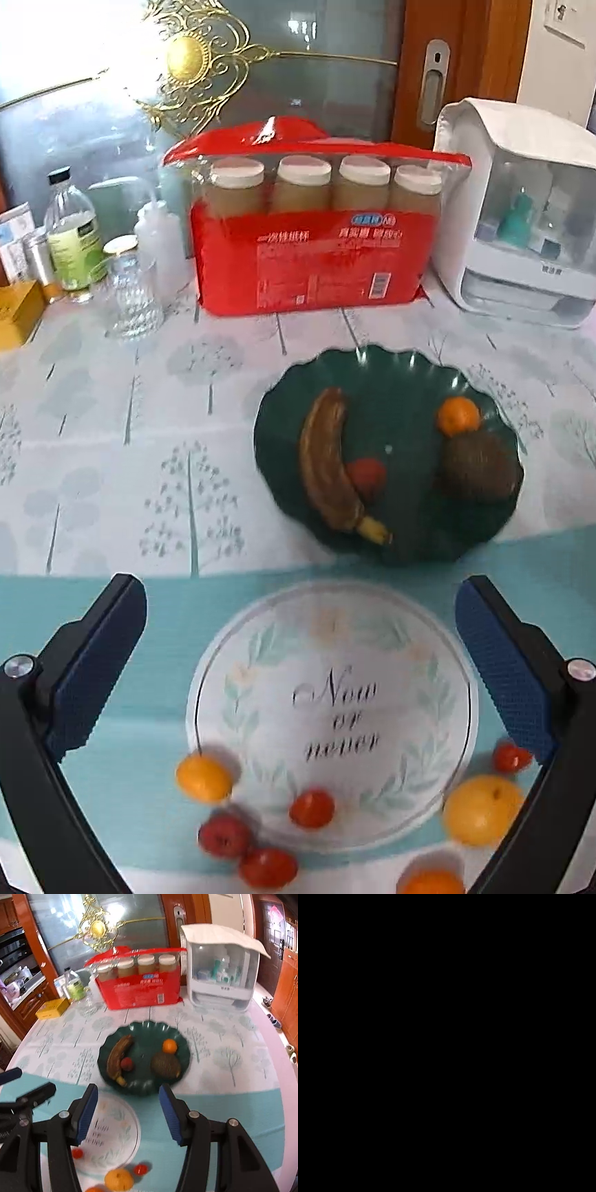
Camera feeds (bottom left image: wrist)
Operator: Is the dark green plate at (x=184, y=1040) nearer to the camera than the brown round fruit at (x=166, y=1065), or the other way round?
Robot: brown round fruit
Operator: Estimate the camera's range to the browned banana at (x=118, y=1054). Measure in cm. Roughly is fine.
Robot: 36
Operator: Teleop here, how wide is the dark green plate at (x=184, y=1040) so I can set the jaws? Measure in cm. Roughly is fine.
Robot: 24
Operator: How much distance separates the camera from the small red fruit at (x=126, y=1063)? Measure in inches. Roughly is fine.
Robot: 13
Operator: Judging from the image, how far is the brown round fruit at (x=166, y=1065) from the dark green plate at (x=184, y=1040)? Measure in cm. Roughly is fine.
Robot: 11
